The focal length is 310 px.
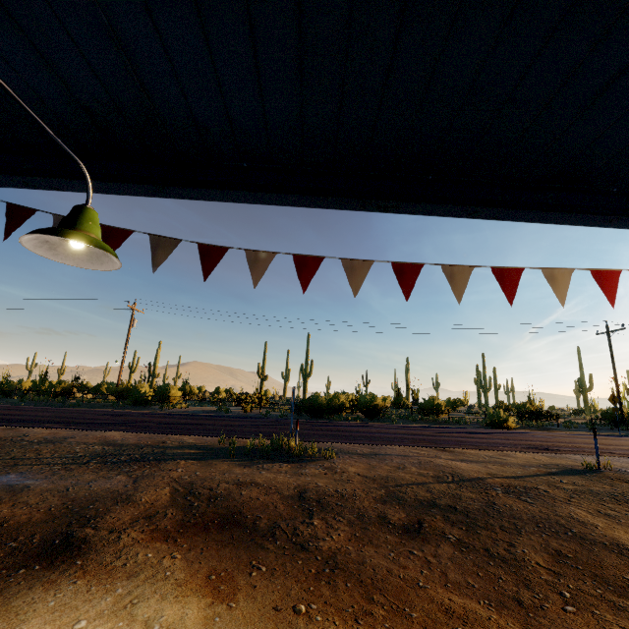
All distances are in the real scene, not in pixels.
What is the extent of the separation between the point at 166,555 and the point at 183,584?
1.95ft

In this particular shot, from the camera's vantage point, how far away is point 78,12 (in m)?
2.10

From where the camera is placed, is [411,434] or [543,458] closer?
[543,458]

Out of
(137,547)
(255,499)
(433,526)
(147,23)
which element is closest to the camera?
(147,23)

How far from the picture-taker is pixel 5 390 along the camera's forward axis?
22625 millimetres

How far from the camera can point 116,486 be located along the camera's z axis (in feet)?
17.8

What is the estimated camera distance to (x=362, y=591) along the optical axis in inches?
123

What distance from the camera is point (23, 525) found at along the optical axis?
3.98m

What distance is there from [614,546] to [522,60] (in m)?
5.94

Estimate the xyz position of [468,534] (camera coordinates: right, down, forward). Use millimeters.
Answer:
(2174, 3105, 4445)

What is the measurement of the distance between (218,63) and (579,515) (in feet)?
25.9

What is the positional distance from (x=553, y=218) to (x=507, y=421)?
68.0ft

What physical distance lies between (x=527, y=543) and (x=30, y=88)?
7.47 m

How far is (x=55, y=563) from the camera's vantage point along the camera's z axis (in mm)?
3189

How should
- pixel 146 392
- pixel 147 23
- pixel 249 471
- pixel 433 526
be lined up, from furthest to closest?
1. pixel 146 392
2. pixel 249 471
3. pixel 433 526
4. pixel 147 23

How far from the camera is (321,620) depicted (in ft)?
8.77

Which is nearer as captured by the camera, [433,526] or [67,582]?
[67,582]

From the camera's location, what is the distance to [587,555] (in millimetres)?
4008

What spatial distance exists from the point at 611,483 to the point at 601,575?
5400 millimetres

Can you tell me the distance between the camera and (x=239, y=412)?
21.9m

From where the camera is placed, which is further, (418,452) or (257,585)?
(418,452)

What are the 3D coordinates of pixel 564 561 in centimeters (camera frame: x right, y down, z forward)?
(308, 305, 388)

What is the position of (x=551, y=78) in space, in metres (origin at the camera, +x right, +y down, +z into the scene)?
(1.76, -1.75, 2.33)
